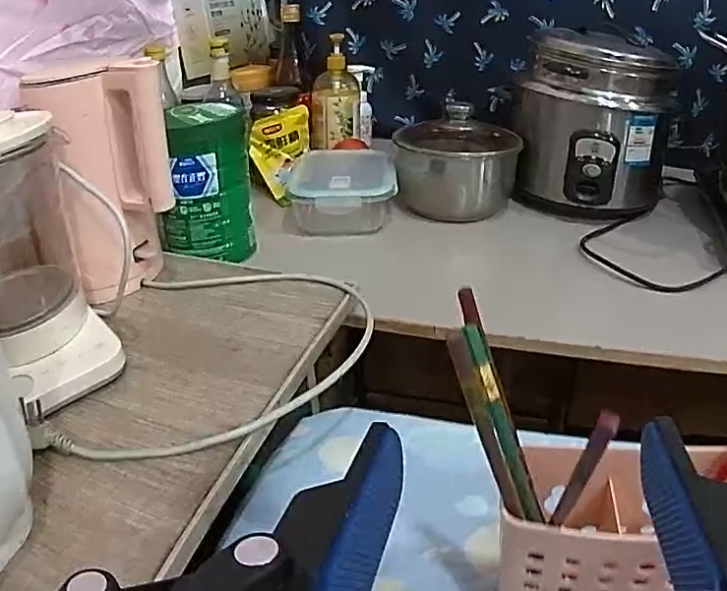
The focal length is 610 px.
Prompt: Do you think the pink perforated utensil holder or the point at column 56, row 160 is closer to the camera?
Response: The pink perforated utensil holder.

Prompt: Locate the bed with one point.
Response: I can't tell, because I don't see any bed.

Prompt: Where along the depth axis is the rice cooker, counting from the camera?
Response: 76.3 centimetres.

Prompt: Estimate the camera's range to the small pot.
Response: 79.9 centimetres.

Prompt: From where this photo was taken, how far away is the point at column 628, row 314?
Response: 62.2 centimetres.

